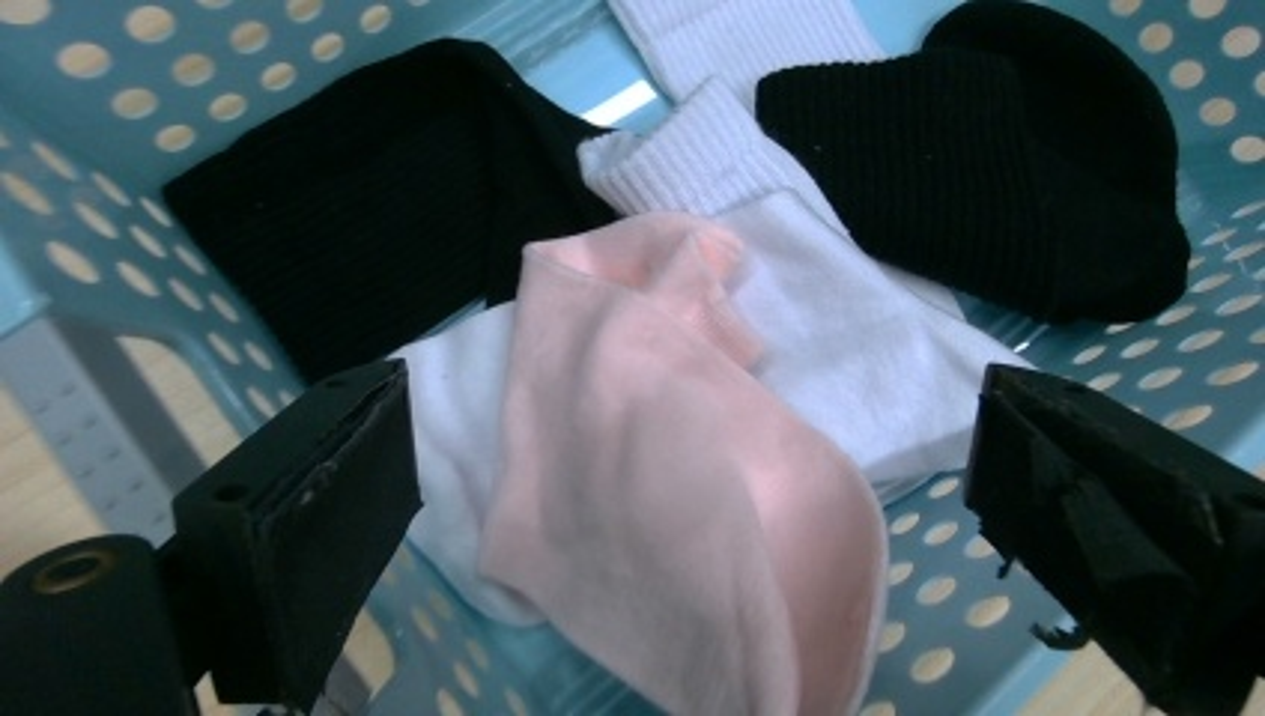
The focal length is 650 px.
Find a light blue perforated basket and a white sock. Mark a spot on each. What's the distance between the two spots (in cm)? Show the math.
Light blue perforated basket: pixel (138, 82), depth: about 14.5 cm
White sock: pixel (732, 40), depth: about 20.2 cm
Gap in the image plane: about 14.8 cm
Depth gap = 20.2 - 14.5 = 5.7 cm
Straight-line distance = sqrt(gap in the image plane^2 + depth gap^2) = sqrt(14.8^2 + 5.7^2) = 15.9 cm
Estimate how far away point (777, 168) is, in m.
0.163
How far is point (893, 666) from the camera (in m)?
0.127
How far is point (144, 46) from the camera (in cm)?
14.0
